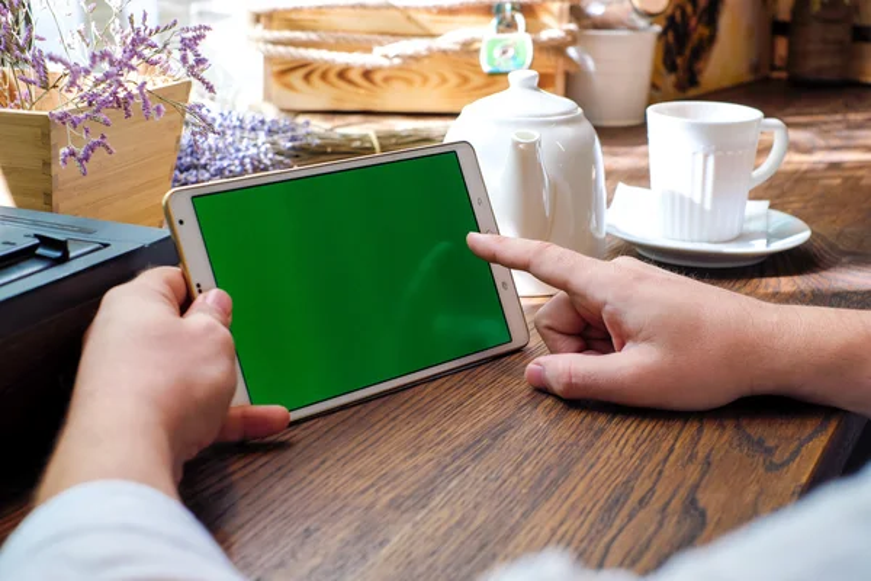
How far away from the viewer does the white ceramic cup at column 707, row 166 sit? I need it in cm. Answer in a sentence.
From the lens, the white ceramic cup at column 707, row 166 is about 113.1 centimeters away.
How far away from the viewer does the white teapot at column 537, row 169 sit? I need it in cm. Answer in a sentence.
From the viewpoint of this photo, the white teapot at column 537, row 169 is 104.8 centimeters away.
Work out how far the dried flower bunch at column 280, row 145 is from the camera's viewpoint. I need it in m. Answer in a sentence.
The dried flower bunch at column 280, row 145 lies at roughly 1.342 meters from the camera.
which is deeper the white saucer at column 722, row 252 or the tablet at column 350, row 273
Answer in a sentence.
Ranking the white saucer at column 722, row 252 and the tablet at column 350, row 273 by depth, the farther comes out as the white saucer.
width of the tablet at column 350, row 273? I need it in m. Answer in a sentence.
In reality, the tablet at column 350, row 273 is 0.203 meters wide.
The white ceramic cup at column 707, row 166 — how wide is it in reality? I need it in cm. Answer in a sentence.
The real-world width of the white ceramic cup at column 707, row 166 is close to 9.3 centimeters.
